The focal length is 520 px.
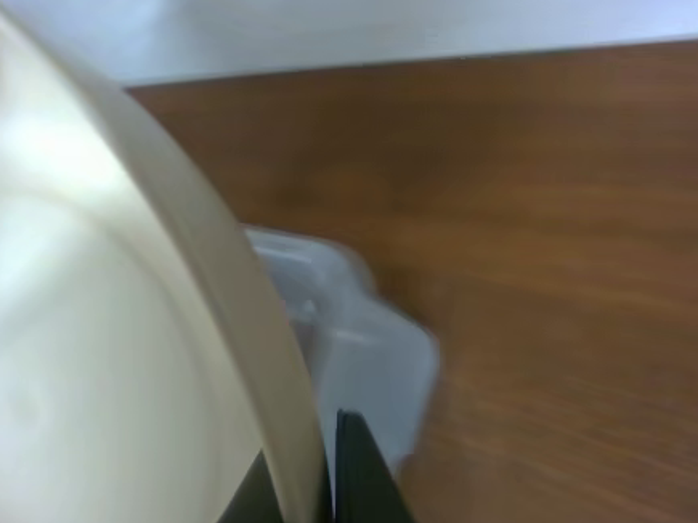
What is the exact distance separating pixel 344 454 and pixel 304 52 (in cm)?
39.6

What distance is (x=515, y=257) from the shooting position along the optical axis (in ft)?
1.019

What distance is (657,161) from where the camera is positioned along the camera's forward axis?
11.27 inches

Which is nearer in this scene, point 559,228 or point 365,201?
point 559,228

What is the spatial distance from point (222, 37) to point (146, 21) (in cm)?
7.5

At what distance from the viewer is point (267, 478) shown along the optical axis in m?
0.069

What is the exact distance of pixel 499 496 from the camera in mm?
284

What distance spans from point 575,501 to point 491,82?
0.249 meters

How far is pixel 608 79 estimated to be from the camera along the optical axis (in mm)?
309

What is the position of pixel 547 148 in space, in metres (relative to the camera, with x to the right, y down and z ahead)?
(0.117, -0.067, 0.316)

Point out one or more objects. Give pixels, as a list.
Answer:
- cream bowl (8,320)

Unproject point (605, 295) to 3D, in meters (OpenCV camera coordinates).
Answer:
(0.133, 0.018, 0.283)

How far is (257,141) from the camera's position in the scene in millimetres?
445

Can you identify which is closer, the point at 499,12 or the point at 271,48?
the point at 499,12

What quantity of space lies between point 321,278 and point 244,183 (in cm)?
26.4

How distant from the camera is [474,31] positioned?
1.123ft

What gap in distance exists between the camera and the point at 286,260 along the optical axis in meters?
0.208

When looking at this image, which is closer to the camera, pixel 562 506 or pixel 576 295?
pixel 562 506
